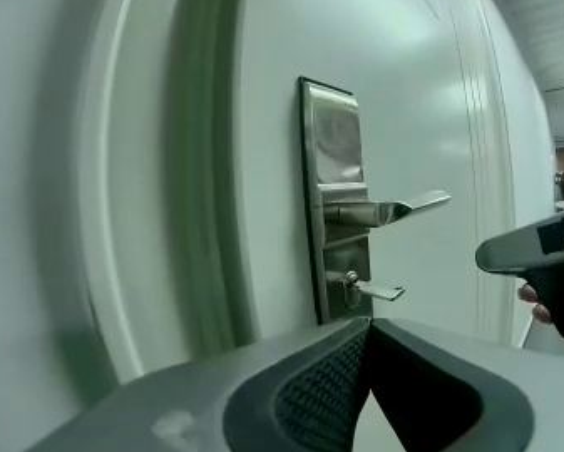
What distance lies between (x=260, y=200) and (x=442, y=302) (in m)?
0.372

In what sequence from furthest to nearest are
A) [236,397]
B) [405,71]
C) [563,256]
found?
[405,71] > [563,256] > [236,397]

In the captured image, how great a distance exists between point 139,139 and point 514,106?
132.6 cm

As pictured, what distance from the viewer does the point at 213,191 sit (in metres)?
0.196

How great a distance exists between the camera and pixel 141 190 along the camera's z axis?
0.623 feet

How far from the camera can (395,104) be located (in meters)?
0.286

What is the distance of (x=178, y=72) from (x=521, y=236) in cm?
29.2

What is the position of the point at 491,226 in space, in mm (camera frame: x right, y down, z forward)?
(570, 16, 543)

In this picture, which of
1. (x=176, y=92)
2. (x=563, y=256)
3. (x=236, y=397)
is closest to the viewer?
(x=236, y=397)

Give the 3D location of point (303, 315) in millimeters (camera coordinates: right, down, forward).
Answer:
(17, 79, 222)

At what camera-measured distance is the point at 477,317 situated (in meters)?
0.503

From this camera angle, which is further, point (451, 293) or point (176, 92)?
point (451, 293)

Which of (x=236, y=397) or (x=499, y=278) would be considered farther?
(x=499, y=278)

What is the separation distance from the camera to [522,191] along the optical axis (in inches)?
30.32

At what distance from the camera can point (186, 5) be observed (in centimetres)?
18.2

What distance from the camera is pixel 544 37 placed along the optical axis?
38.95 inches

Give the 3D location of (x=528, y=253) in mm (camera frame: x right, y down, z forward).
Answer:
(161, 24, 118)

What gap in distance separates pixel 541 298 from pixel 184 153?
30.3 cm

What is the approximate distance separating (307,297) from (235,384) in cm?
15.6

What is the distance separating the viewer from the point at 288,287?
0.214 meters

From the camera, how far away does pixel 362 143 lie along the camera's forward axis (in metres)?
0.254

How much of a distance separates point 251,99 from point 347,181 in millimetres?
112
